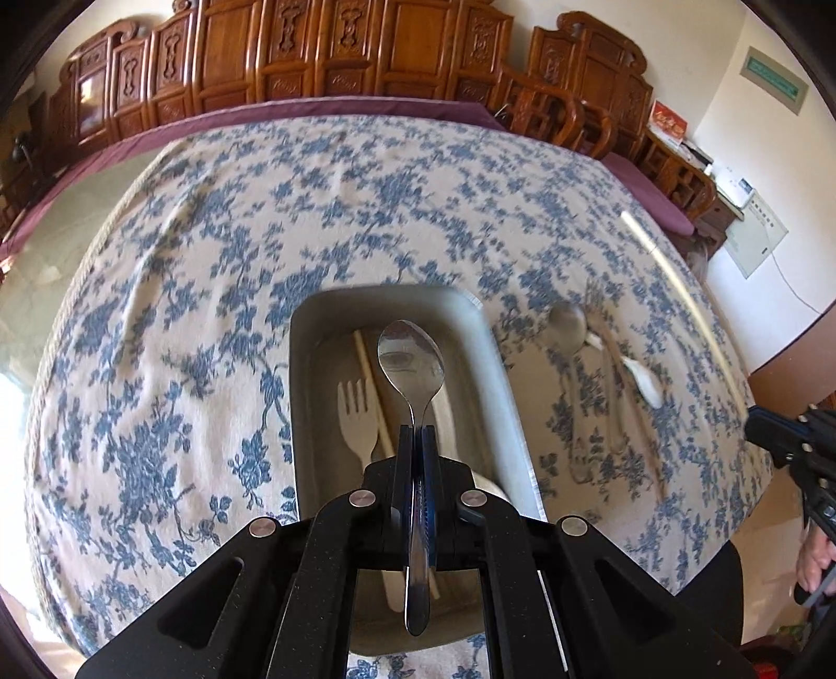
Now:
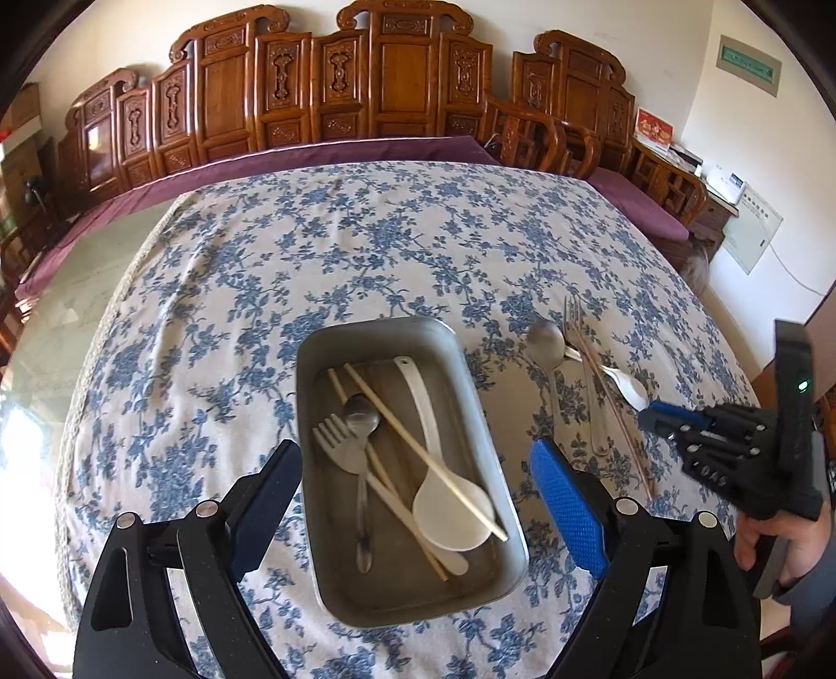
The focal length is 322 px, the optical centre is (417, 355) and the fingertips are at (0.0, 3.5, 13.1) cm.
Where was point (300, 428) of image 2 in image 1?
[292, 406]
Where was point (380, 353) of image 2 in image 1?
[388, 322]
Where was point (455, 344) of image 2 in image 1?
[479, 317]
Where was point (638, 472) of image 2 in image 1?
[651, 472]
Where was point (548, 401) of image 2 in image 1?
[567, 389]
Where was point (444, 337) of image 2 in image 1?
[467, 308]
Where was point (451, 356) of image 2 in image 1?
[473, 332]
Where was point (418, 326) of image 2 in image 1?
[436, 294]
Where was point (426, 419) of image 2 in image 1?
[438, 403]
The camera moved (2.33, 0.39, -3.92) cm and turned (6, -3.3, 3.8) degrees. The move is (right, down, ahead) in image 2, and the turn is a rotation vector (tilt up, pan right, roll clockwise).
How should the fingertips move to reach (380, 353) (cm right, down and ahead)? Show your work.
In image 1: (388, 322)
Lens distortion: small
Without the rotation = (388, 322) rotated by (-6, 3.3, -3.8) degrees = (406, 357)
Disparity in x = 406 - 380 = 26 px
Pixels from centre = 406 - 417 = -11 px
Depth = (focal length × move right - pixels from centre × move ahead) / disparity = (322 × 2.33 - (-11) × (-3.92)) / 26 = (750.26 - 43.12) / 26 = 707.14 / 26 = 27.2 cm
Right of the camera = (x - centre x) × depth / focal length = (380 - 417) × 27.2 / 322 = -3.1 cm
Down from the camera = (y - centre y) × depth / focal length = (353 - 355) × 27.2 / 322 = -0.2 cm
From the fingertips = (right, down, depth) - fingertips = (-3.1, -0.2, 27.2) - (0.0, 3.5, 13.1) = (-3.1, -3.7, 14.1) cm
Between the fingers? no
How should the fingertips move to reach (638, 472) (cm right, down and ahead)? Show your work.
In image 1: (651, 472)
Lens distortion: too large to triangulate
Depth by eye ≈ 24.0 cm
Right of the camera ≈ 21.2 cm
Down from the camera ≈ 11.2 cm
From the fingertips = (right, down, depth) - fingertips = (21.2, 11.2, 24.0) - (0.0, 3.5, 13.1) = (21.2, 7.7, 10.9) cm
Between the fingers? no
